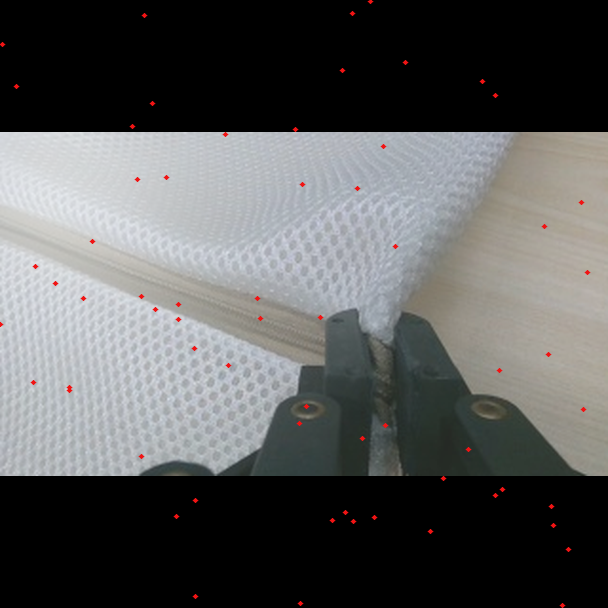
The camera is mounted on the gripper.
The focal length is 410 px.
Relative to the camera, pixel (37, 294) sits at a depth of one hundred seventy-three millimetres.
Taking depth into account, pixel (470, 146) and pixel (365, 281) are sixty-eight millimetres apart.
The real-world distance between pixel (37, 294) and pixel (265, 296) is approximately one hundred millimetres.
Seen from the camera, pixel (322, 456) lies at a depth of fifty-eight millimetres.
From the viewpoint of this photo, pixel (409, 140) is one hundred seventy-five millimetres away.
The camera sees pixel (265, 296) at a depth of one hundred thirty-five millimetres.
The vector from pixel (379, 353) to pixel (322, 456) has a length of forty-one millimetres.
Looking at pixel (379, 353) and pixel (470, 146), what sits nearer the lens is pixel (379, 353).
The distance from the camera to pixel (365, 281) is one hundred thirteen millimetres.
